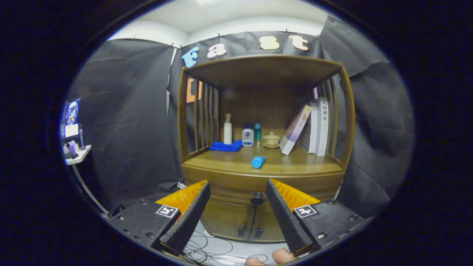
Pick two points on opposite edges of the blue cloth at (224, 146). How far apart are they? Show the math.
Physical span ≈ 16.2 cm
Endpoints: (209, 147), (242, 145)
Apparent span = √((242 - 209)² + (147 - 145)²) = 33 px
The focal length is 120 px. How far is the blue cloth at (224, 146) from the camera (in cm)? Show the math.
Distance = focal length × physical span / apparent span = 120 × 16.2 / 33 = 58.9 cm
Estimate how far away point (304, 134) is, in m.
0.52
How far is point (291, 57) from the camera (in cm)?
25.8
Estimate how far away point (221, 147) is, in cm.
55.3
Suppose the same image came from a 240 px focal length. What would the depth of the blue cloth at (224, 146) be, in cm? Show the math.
Distance = focal length × physical span / apparent span = 240 × 16.2 / 33 = 117.8 cm
